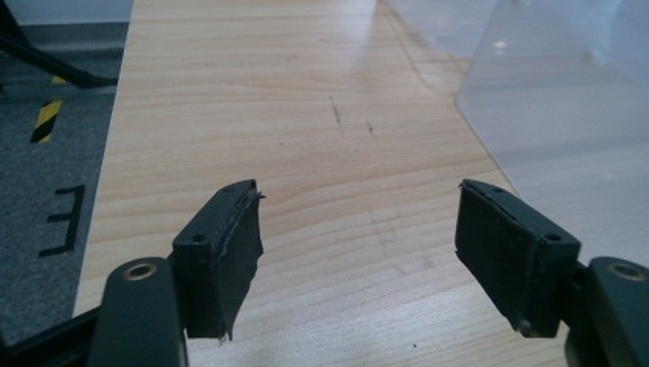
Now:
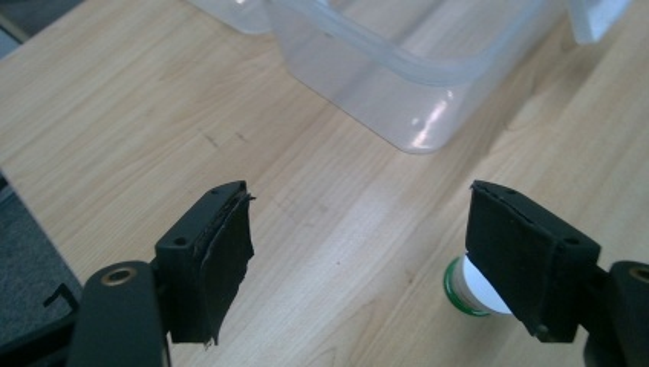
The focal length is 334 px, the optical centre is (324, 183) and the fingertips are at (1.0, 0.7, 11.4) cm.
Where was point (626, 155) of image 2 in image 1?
out of view
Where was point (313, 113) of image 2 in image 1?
[465, 155]
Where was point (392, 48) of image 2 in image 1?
out of view
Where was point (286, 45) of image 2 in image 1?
[474, 82]
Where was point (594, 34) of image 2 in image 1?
out of view
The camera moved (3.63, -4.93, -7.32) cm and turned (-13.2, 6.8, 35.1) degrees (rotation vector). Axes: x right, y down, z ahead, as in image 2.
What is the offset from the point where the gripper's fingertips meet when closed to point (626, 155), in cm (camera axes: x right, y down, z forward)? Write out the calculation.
Same point in image 1: out of view, so can't triangulate
Estimated depth: about 24.1 cm
Right of the camera: about 22.1 cm
Down from the camera: about -2.1 cm
From the fingertips = (right, down, depth) - fingertips = (22.1, -2.1, 24.1) - (1.0, 0.7, 11.4) = (21.1, -2.8, 12.7) cm
Between the fingers? no
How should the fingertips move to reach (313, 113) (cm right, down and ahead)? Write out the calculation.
Same point in image 1: (465, 155)
Lens distortion: small
Without the rotation = (465, 155) rotated by (13.2, -6.8, -35.1) degrees = (365, 13)
Disparity in y = 13 - 113 = -100 px
Pixels from centre = 13 - 183 = -170 px
Depth = (focal length * move down - pixels from centre * move ahead) / disparity = (334 * (-4.93) - (-170) * (-7.32)) / (-100) = (-1646.62 - 1244.4) / (-100) = -2891.02 / (-100) = 28.9 cm
Right of the camera = (x - centre x) * depth / focal length = (313 - 324) * 28.9 / 334 = -1.0 cm
Down from the camera = (y - centre y) * depth / focal length = (113 - 183) * 28.9 / 334 = -6.1 cm
From the fingertips = (right, down, depth) - fingertips = (-1.0, -6.1, 28.9) - (1.0, 0.7, 11.4) = (-2.0, -6.8, 17.5) cm
Between the fingers? no
